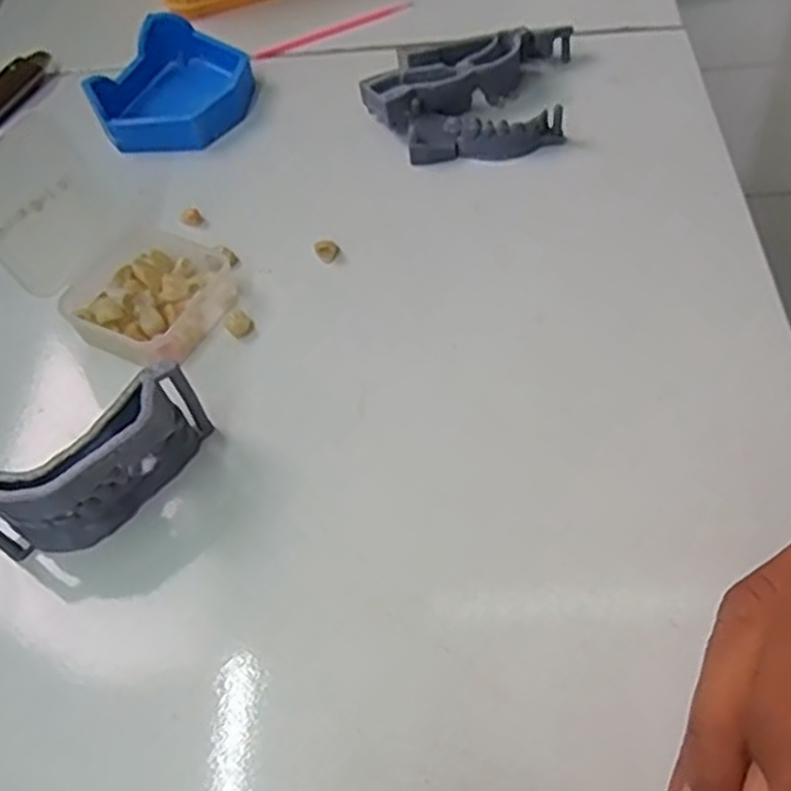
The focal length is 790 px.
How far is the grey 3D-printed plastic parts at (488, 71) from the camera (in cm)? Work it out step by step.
Edges: (360, 86), (571, 59)
Actual span ≈ 10.3 cm
Span in pixels = √((571 - 360)² + (86 - 59)²) = 213 px
Depth = focal length · actual span / span in pixels = 790 · 10.3 / 213 = 38.2 cm
